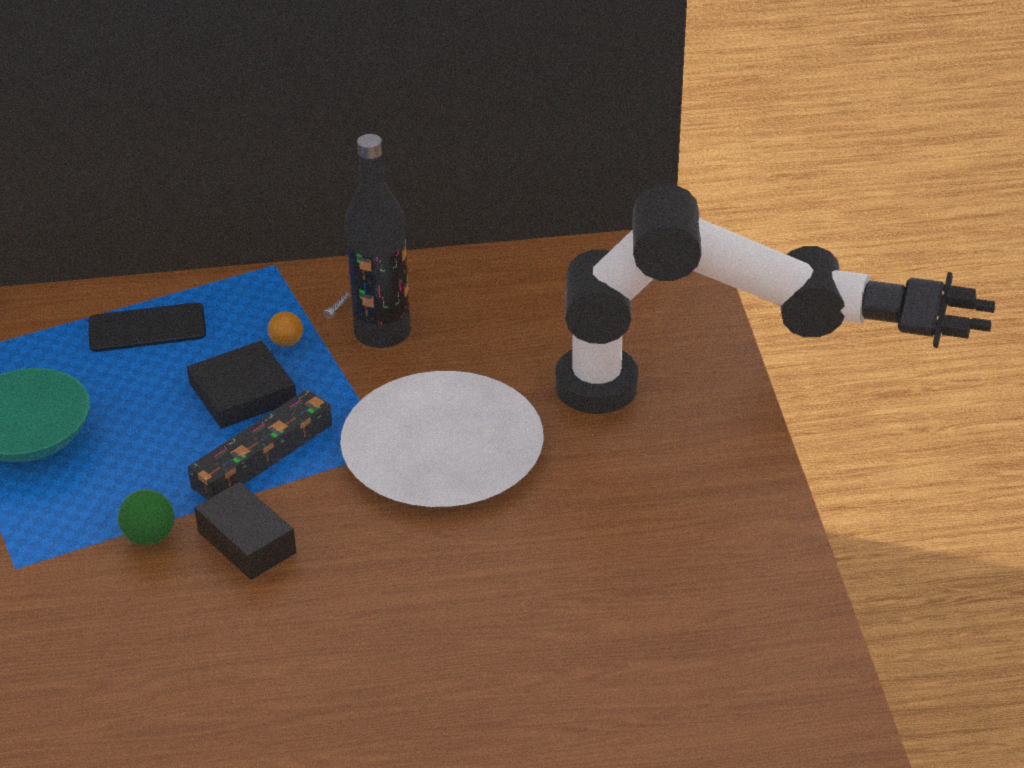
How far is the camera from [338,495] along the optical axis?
7.905 ft

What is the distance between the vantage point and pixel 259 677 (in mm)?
2190

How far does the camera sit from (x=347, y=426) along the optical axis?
247.8 centimetres

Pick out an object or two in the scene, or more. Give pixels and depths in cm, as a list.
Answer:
- phone [146, 327]: 264.8 cm
- box [245, 530]: 230.6 cm

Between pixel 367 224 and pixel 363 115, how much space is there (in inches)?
20.01

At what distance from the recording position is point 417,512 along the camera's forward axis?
2.385 metres

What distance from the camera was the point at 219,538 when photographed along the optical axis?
2.319 metres

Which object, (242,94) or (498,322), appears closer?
(498,322)

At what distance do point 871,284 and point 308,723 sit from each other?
901mm

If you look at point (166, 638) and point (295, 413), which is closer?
point (166, 638)

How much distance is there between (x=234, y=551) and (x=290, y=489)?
0.144m

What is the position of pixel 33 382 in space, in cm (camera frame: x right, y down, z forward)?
(-61.0, -0.2, 253.0)

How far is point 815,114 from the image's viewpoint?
179.97 inches

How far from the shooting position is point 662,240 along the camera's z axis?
2.343 meters

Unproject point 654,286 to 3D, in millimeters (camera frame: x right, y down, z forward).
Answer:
(195, -134, 2717)

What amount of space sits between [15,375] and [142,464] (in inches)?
8.58

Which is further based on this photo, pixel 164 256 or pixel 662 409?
pixel 164 256

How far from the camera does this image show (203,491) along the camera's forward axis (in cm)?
240.0
